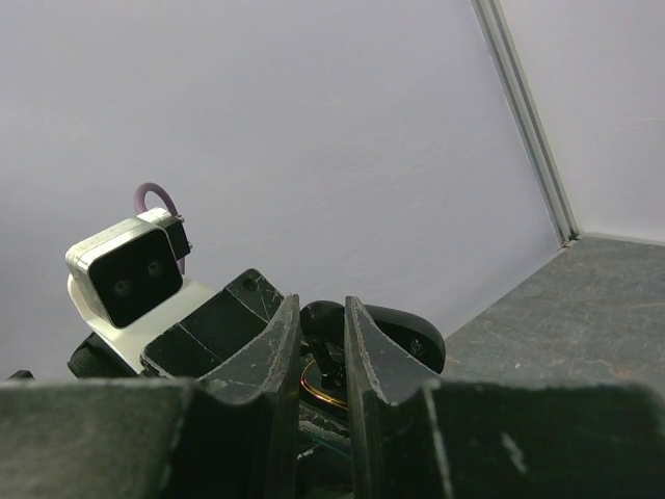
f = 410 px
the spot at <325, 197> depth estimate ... 0.691m.
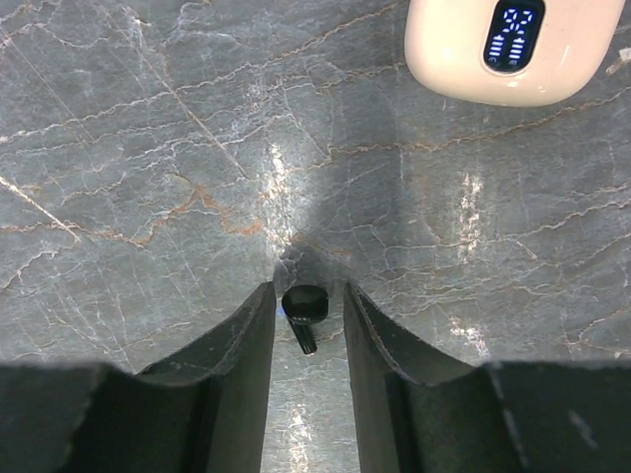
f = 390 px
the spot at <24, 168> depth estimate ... 0.161m.
